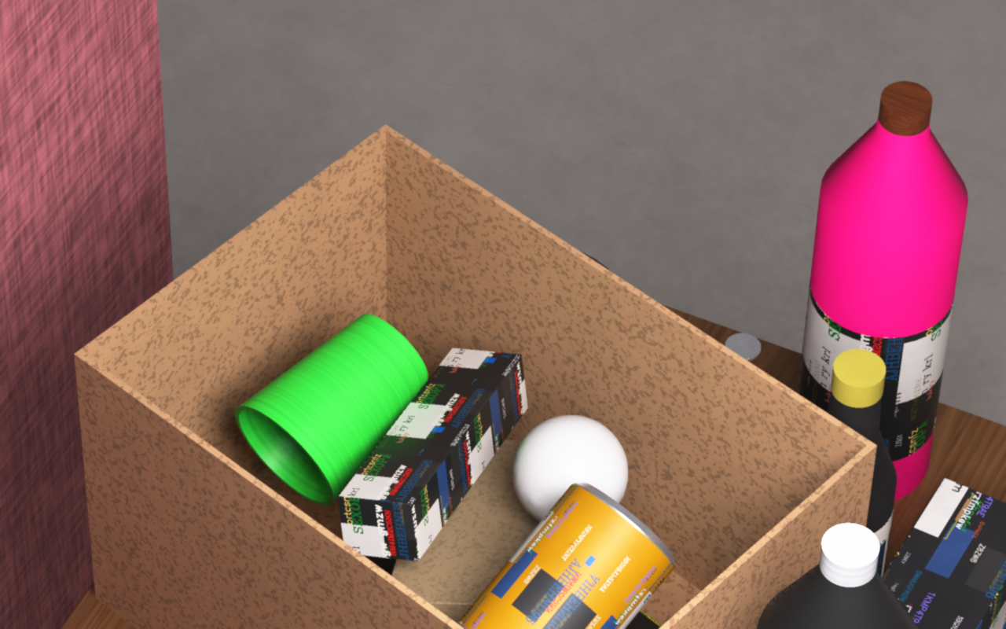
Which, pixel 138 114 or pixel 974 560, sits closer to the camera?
pixel 974 560

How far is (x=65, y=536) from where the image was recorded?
2793mm

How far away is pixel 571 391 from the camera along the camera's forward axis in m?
2.39

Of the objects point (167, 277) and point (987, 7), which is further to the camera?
point (987, 7)

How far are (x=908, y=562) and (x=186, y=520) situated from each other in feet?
1.43

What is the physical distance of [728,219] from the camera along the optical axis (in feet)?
11.73

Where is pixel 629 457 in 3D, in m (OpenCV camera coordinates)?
(0.077, 0.087, 2.390)

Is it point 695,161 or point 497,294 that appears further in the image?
point 695,161

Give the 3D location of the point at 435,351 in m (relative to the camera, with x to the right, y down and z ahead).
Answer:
(-0.043, 0.024, 2.480)

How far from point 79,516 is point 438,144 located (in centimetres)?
91.5

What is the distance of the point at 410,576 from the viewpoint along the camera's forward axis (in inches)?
88.72

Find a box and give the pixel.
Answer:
(433, 454)

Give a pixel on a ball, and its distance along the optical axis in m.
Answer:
(567,462), 2.230 m

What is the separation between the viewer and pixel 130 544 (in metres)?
2.33

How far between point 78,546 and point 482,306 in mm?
531

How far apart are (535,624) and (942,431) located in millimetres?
467

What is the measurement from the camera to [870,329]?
2.35 meters

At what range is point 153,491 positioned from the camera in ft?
7.46

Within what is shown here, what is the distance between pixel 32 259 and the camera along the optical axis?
2577 mm
